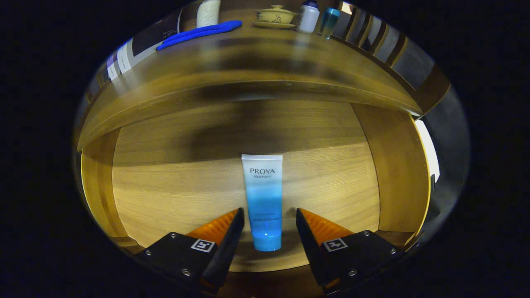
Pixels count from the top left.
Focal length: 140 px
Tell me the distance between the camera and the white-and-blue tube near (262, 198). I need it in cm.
13.4cm

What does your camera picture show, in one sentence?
It shows my gripper fingers on either side of a white-and-blue PROYA tube in a wooden compartment, with several items on the surface above.

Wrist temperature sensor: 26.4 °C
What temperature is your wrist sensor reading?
My wrist sensor reads 26.4 °C.

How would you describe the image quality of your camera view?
The view has strong fisheye distortion and dark corners, but the tube in the middle is fairly clear.

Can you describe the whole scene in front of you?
A white-and-blue tube labelled PROYA is in what looks like an open wooden drawer, between my two black-and-orange gripper fingers. Above it is a wooden surface with a long blue item, a lidded dish-like object and some small bottle-like containers near the back. The view is round and curved, with black around the edges.

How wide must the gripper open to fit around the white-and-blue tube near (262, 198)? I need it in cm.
3.7cm

